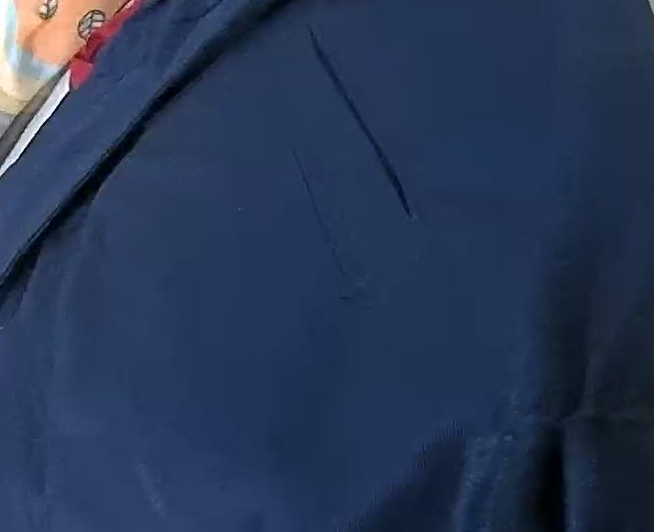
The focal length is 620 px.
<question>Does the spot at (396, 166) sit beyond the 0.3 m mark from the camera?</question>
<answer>no</answer>
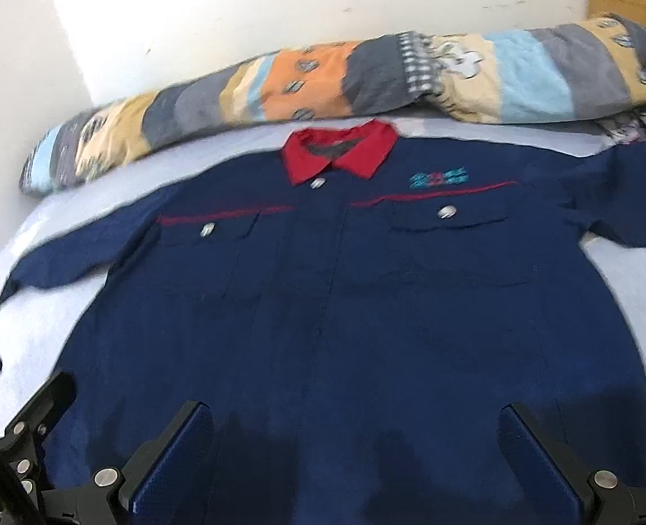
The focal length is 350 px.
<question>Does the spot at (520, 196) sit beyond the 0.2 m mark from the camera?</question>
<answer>yes</answer>
